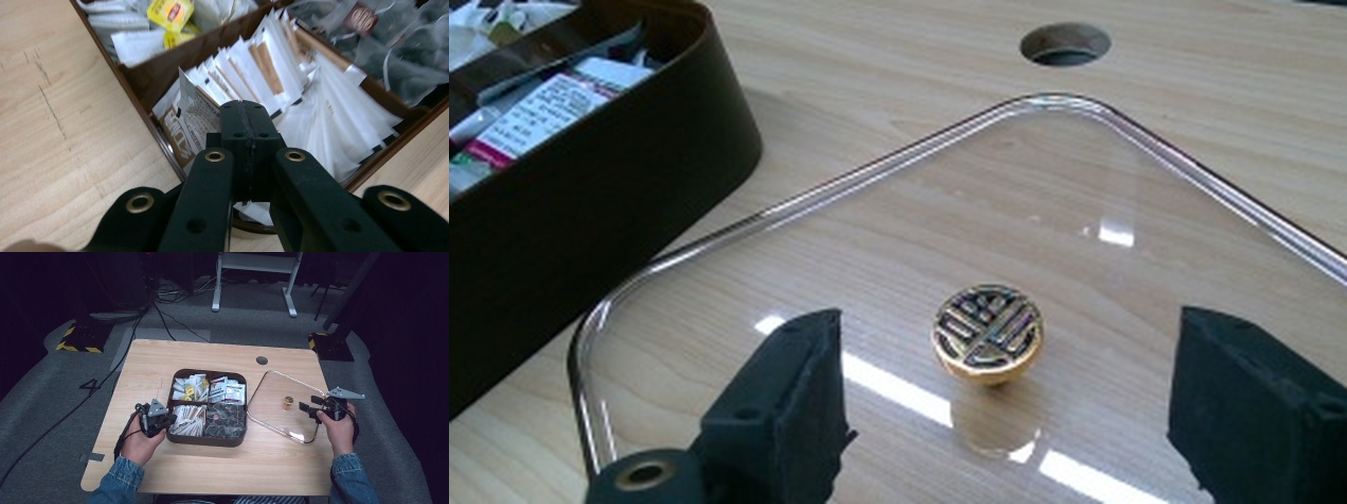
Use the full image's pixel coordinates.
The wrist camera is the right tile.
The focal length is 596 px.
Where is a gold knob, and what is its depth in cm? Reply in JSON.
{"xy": [989, 332], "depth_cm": 17.5}
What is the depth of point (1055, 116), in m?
0.29
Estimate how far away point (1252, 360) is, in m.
0.08
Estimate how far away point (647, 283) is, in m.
0.25
